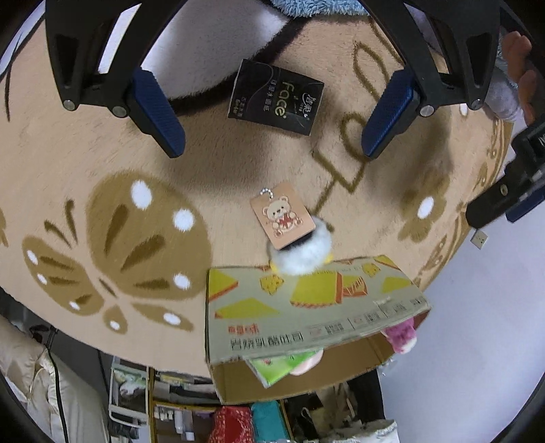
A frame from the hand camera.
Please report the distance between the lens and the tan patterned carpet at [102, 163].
About 5.4 in.

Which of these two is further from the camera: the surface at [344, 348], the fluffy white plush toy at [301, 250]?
The surface at [344, 348].

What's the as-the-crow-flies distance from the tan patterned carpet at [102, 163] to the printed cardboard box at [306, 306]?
About 9.0 in.

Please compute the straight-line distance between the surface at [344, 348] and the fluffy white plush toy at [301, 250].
About 8.5 in.

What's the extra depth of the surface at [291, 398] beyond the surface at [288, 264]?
About 27.5 in.

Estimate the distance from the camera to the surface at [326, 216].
About 8.5 in.

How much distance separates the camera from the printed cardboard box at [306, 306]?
About 7.0 in.

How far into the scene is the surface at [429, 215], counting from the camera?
About 10.0 in.

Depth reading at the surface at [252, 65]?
About 4.7 in.

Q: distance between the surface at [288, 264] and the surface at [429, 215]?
About 9.4 in.

